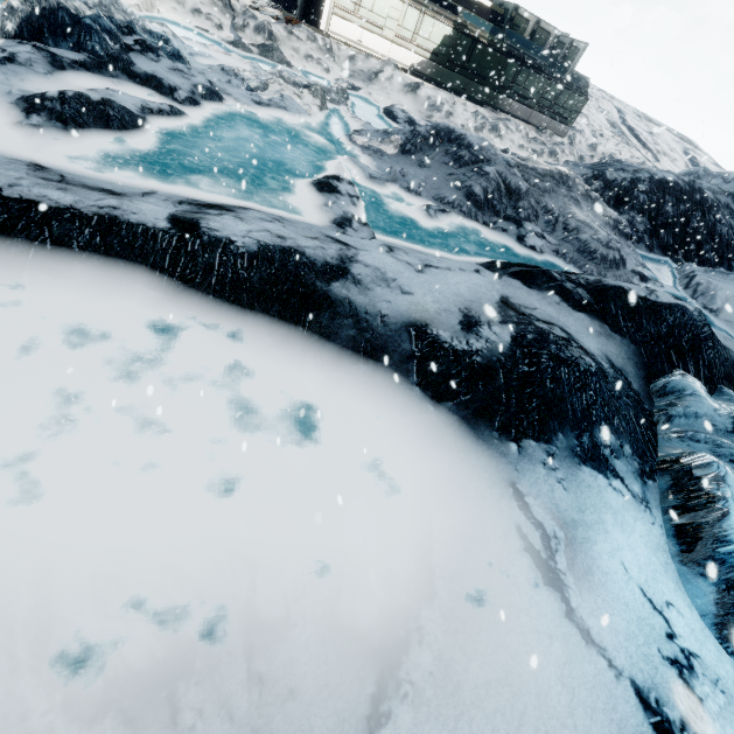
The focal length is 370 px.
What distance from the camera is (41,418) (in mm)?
3476

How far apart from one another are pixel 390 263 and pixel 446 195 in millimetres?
5655

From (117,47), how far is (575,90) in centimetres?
2850

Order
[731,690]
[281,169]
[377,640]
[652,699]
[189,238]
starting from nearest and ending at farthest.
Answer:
[377,640] → [652,699] → [731,690] → [189,238] → [281,169]

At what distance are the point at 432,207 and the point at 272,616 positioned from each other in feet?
33.1

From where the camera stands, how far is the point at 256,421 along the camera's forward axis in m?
4.21

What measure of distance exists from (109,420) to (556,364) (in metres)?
5.78

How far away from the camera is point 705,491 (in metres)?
4.82

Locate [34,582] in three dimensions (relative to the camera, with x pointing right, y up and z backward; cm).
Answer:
(-240, -156, -269)

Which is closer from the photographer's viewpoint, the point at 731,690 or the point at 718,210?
the point at 731,690

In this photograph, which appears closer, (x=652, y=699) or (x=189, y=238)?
(x=652, y=699)

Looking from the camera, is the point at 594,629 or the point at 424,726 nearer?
the point at 424,726

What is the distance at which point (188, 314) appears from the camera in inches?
187

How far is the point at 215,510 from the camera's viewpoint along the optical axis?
342 centimetres

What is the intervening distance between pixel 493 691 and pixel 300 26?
25.0 metres

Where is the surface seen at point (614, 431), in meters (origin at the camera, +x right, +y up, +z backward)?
(3.63, -0.94, -5.48)

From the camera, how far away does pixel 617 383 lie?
20.3ft

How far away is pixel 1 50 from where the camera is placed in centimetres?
735

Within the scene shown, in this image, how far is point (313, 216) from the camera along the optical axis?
7.79 metres

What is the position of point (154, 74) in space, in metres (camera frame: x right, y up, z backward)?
(-5.22, 7.19, -9.21)

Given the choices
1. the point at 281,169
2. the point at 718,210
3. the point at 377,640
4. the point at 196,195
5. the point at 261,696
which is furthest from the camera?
the point at 718,210

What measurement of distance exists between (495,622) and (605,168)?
28364 mm

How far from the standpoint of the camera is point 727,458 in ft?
18.6
